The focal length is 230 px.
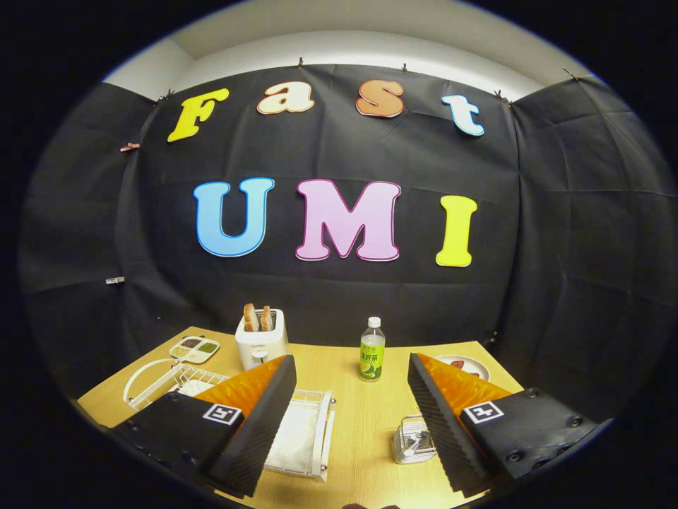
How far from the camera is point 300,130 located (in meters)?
0.682

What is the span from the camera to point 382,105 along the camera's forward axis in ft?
2.250

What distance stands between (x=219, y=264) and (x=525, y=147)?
1.415 m

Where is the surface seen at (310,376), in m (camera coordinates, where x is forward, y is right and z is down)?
(0.542, -0.084, 0.376)

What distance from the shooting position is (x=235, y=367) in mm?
537

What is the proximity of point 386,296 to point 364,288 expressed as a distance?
8.6 cm

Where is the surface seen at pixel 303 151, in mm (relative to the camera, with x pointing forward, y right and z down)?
(693, -123, -391)

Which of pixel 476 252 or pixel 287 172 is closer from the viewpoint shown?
pixel 287 172

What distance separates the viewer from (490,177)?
75.0 centimetres

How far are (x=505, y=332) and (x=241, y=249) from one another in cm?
119.1

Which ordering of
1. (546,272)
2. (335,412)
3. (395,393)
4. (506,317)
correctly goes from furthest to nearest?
(506,317)
(546,272)
(395,393)
(335,412)

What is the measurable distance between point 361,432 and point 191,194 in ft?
3.110

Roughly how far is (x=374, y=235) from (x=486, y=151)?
658 millimetres

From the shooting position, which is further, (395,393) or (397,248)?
(397,248)

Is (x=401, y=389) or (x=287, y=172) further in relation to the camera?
(x=287, y=172)

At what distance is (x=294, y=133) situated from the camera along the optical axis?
0.682 metres

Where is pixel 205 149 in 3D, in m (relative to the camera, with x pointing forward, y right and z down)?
(0.669, -0.501, -0.448)

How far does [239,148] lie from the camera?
2.225 ft

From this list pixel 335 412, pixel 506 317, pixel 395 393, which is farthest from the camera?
pixel 506 317

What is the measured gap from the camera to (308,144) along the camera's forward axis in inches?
27.20

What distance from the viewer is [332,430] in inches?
13.25

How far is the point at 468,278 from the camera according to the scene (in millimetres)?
800

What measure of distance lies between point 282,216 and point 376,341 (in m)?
0.504
